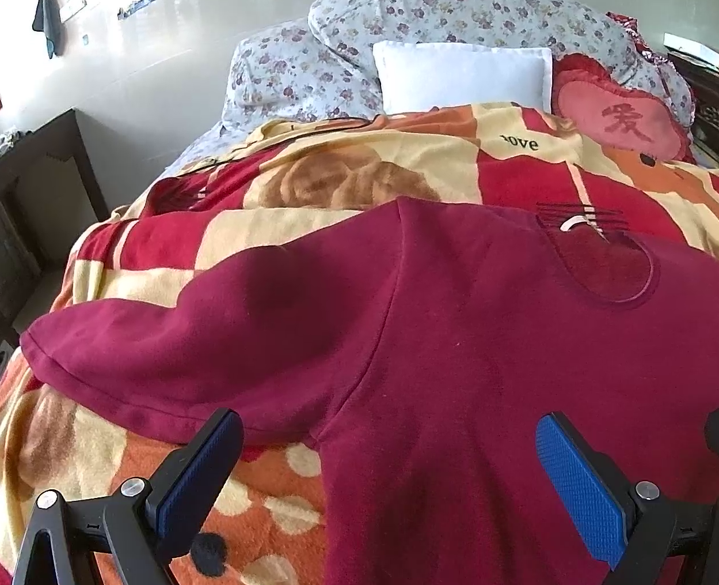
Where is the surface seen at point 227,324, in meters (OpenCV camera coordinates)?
(-0.078, 0.018, 0.196)

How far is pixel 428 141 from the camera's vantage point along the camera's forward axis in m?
0.389

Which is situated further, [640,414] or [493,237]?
[493,237]

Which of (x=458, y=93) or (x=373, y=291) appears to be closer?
(x=373, y=291)

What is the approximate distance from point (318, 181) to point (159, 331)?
0.713 feet

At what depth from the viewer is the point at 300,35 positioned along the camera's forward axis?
2.345 feet

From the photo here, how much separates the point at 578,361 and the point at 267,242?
0.778 feet

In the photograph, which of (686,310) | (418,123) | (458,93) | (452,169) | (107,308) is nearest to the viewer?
(686,310)

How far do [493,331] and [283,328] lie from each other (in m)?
0.127

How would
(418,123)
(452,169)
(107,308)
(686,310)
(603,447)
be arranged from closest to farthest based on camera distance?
(603,447), (686,310), (107,308), (452,169), (418,123)

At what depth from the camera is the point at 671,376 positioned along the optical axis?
0.160 m

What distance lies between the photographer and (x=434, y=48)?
64.3 centimetres

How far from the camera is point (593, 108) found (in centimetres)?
60.7

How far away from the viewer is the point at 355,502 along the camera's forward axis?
0.151 meters

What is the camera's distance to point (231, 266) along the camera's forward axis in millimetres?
205

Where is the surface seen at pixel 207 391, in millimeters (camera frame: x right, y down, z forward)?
(-97, 60, 202)

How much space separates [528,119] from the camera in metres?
0.448

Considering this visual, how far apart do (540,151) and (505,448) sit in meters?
0.396

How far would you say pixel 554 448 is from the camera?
0.287 feet

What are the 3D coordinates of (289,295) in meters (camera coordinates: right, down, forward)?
(-0.043, 0.002, 0.218)

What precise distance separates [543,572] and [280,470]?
0.156 m

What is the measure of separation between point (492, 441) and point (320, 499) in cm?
10.0

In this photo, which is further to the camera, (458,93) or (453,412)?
(458,93)
